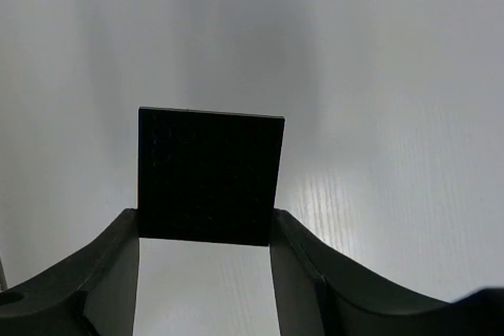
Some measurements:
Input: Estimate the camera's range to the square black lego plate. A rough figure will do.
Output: 6 in
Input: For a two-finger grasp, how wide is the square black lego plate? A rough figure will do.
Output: 2 in
